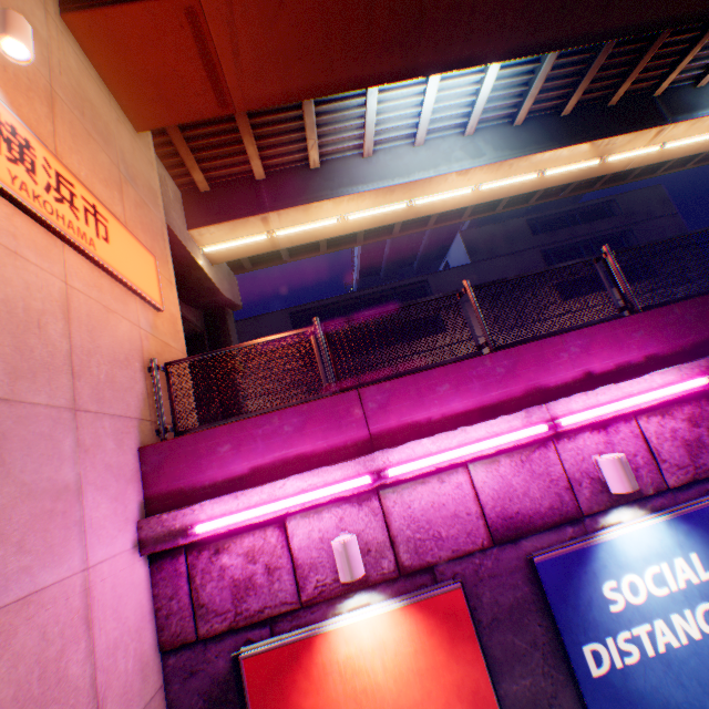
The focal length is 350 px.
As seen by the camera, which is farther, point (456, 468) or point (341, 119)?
point (341, 119)

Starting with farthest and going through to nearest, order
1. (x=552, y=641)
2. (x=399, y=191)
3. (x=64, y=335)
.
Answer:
1. (x=399, y=191)
2. (x=552, y=641)
3. (x=64, y=335)

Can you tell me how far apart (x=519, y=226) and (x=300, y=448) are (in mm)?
31157

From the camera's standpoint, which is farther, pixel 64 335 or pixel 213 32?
pixel 213 32

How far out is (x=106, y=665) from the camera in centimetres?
322

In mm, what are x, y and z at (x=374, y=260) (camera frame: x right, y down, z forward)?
(2914, -13310, 50406)

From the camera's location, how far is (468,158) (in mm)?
11633

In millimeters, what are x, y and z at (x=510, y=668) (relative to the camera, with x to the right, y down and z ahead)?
(1775, 3582, 4043)

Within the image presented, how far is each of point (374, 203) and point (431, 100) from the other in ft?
10.5

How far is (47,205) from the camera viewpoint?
3.90 m

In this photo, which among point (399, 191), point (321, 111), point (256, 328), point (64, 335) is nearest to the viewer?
point (64, 335)

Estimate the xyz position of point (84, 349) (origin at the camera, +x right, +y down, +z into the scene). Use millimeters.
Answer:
(-3082, -57, 4051)

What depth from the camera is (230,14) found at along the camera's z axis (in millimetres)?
6074

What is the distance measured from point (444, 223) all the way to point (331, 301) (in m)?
12.2

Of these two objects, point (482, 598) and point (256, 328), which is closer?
point (482, 598)

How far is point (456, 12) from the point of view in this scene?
7.01 metres

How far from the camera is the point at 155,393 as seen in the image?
5184mm

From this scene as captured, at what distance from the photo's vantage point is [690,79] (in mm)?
12672

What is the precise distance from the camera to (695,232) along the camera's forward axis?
6.32m

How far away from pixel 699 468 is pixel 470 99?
11.2 m

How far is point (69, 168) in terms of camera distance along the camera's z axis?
451 cm

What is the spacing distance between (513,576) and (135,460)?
16.0ft

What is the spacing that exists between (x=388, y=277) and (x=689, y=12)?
45477mm
